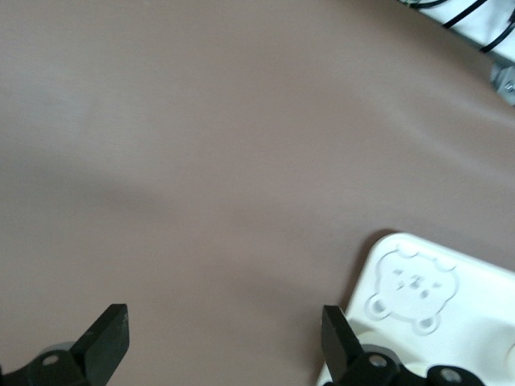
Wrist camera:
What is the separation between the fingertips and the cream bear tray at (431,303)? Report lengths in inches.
12in.
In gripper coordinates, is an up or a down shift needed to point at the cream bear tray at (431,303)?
Down.
